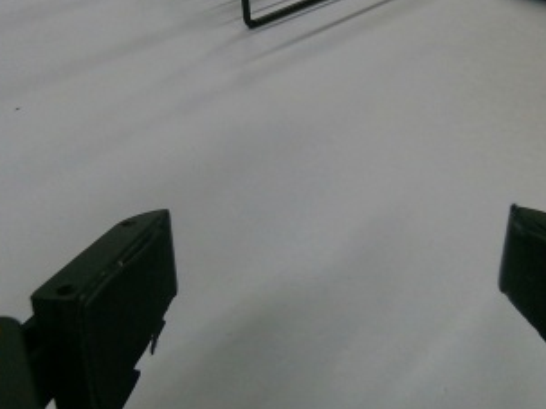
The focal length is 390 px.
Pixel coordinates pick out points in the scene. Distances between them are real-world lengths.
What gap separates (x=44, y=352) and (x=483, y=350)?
126 mm

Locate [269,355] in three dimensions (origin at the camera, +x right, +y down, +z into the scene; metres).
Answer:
(-0.001, 0.049, 0.126)

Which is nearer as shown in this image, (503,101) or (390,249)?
(390,249)

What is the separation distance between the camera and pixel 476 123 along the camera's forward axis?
188mm

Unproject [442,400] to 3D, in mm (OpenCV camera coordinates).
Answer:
(52, 61, 117)

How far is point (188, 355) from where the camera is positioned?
0.414 feet

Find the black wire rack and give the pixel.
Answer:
(294, 8)

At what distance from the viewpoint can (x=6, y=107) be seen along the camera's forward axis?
7.60 inches

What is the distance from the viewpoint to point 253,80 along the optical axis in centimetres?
20.5

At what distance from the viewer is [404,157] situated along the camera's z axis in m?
0.17

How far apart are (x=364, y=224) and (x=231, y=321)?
0.06 meters

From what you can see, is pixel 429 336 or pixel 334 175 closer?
pixel 429 336

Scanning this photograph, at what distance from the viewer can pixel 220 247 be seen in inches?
5.85

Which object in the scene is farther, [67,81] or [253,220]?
[67,81]

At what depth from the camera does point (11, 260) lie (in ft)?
0.48

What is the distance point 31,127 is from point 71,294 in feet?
0.51

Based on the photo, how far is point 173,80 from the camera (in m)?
0.20

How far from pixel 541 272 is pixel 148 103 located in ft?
0.58
